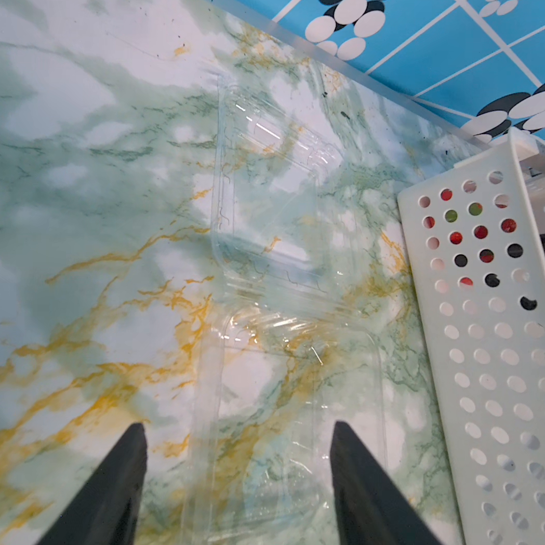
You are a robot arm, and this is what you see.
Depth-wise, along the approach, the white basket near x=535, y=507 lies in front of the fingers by 0.053 meters.
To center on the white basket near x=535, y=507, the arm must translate right.
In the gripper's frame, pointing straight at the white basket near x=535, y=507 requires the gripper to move down.
